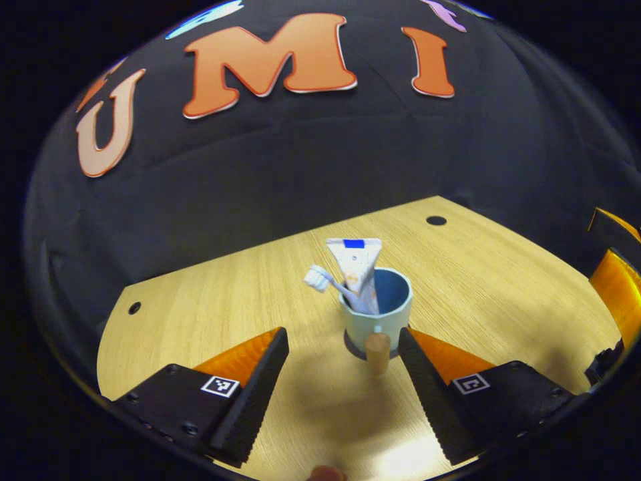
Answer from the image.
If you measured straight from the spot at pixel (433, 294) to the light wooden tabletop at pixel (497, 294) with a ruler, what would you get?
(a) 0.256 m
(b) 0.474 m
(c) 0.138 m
c
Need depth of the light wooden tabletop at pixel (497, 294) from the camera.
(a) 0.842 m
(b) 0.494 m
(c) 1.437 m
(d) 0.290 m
d
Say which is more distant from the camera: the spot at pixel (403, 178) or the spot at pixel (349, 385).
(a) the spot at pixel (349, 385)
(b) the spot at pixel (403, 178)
b
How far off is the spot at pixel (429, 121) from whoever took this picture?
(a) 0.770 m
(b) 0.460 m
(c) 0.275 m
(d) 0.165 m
b
